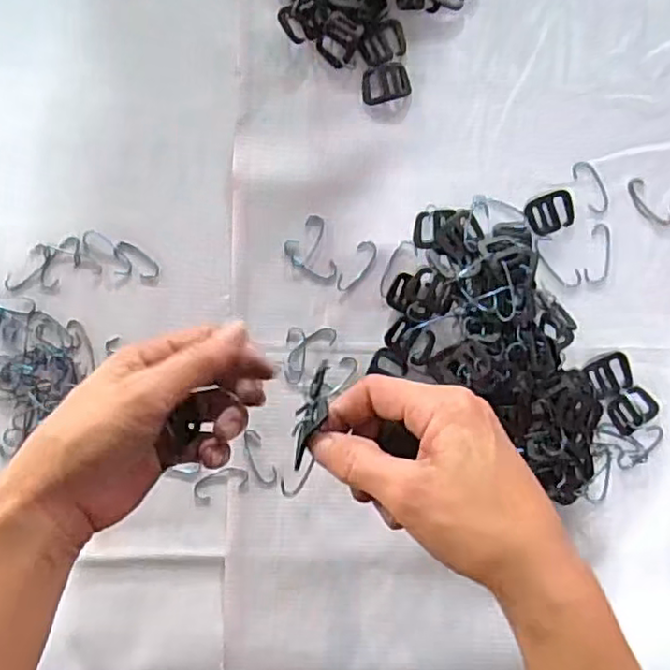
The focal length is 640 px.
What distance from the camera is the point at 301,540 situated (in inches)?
16.89

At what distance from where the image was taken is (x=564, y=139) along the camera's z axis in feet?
1.42

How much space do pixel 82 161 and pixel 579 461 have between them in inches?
15.37

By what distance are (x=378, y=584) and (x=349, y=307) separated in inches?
7.36

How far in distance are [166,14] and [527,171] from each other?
268 millimetres

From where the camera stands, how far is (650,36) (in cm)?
43.3

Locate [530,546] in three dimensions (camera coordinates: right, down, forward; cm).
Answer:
(7.2, 7.7, 23.4)

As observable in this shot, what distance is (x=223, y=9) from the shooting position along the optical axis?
1.430 ft

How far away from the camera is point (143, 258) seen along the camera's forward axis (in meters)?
0.43

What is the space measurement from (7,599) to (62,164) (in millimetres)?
290

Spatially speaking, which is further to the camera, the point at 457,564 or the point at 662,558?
the point at 662,558

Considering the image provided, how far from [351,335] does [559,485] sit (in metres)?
0.17

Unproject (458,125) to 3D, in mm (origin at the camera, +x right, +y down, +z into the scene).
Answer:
(83, -142, 433)

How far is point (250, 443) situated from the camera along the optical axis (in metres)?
0.43

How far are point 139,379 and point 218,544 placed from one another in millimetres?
198

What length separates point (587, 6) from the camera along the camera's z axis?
16.98 inches

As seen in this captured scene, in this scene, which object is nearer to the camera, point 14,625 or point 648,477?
point 14,625

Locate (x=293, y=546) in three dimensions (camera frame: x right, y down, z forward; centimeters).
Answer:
(-2.8, 14.2, 42.9)

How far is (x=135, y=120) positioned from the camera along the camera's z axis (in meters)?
0.43

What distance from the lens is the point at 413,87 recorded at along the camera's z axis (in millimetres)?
435
